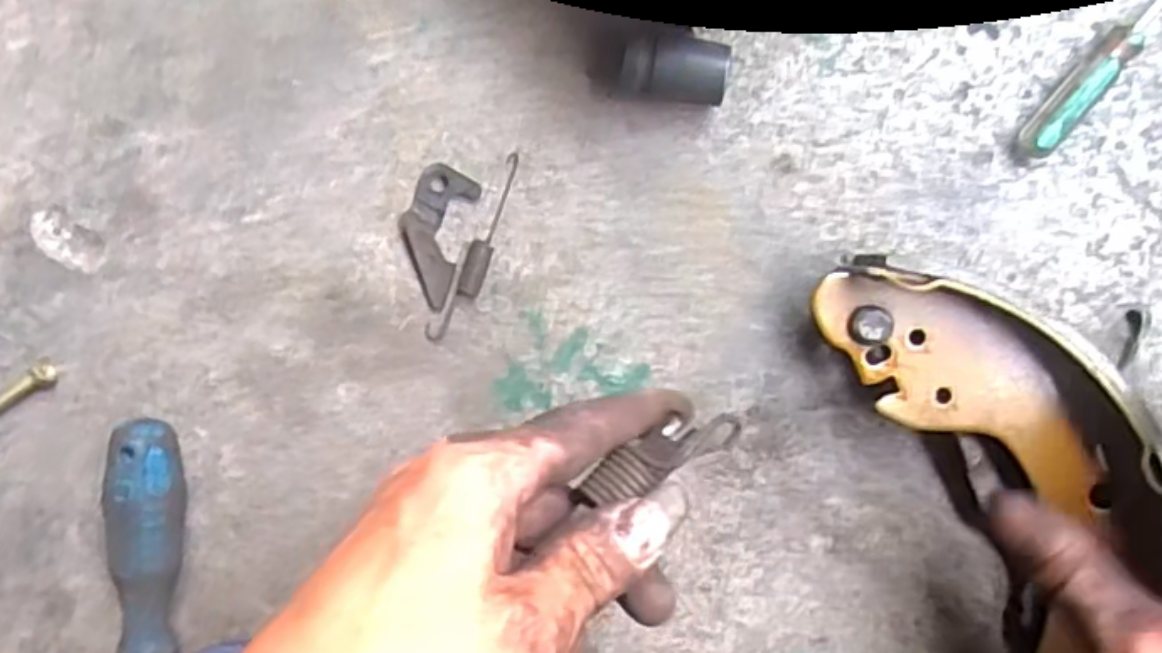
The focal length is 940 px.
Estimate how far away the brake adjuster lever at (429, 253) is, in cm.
35.7
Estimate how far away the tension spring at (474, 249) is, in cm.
35.7
